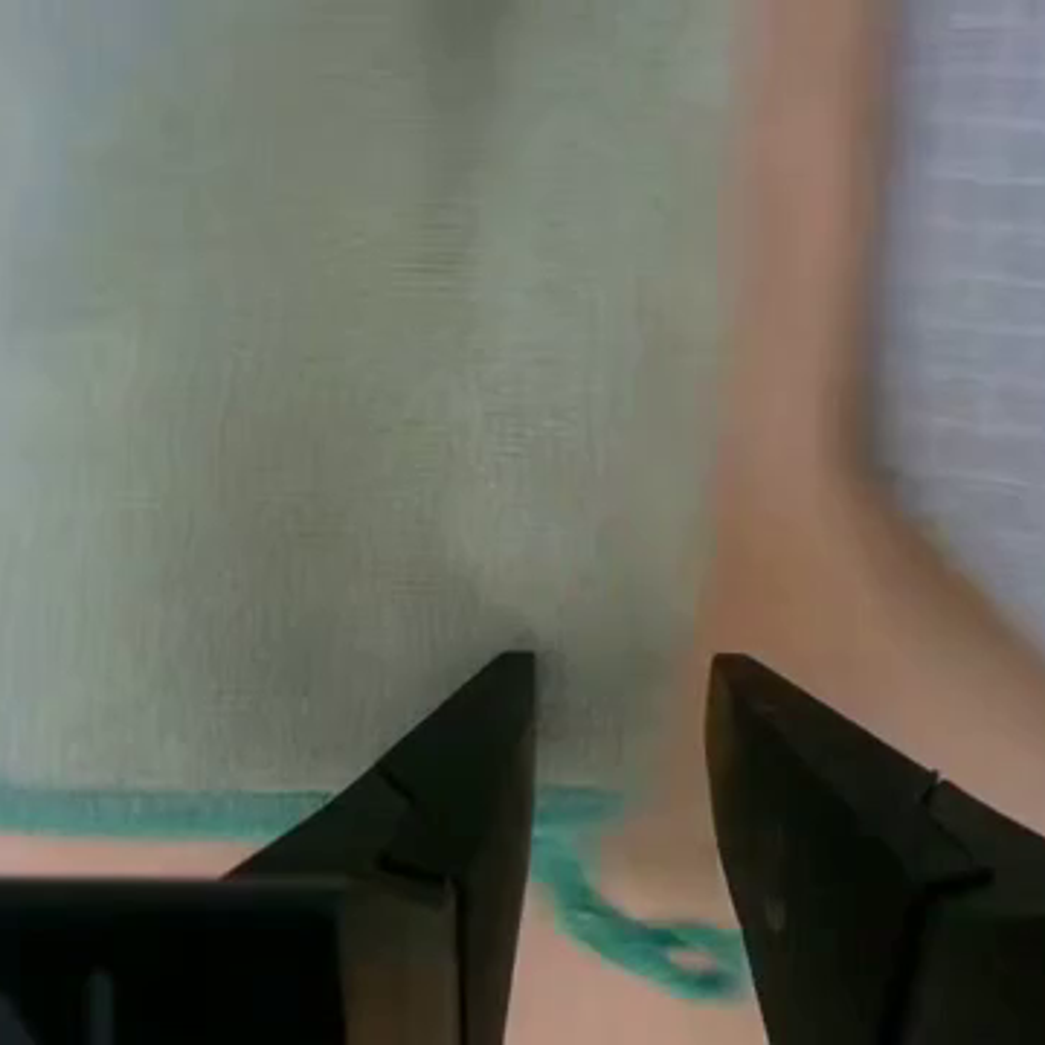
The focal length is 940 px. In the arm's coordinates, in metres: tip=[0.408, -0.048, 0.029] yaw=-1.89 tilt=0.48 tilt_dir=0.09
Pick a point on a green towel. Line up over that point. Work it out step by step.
Green towel: pixel (230, 352)
Where the gripper would land: (649, 679)
Error right in the picture ≈ -0.066 m
Error up in the picture ≈ 0.052 m
Picture right, in the arm's axes = (cos(yaw), sin(yaw)) = (cos(-1.89), sin(-1.89)) = (-0.314, -0.949)
Picture up, in the arm's axes = (-sin(yaw), cos(yaw)) = (0.949, -0.314)
Move = error right × picture right + error up × picture up = -0.066 × (-0.314, -0.949) + 0.052 × (0.949, -0.314) = (0.070, 0.046) m
Target = tip + move = (0.408, -0.048) + (0.070, 0.046) = (0.478, -0.002) m
Length of the move = √(0.070² + 0.046²) = 0.084 m
Lined up to begin with (within 0.02 m)? 0.084 ≥ 0.02, so no
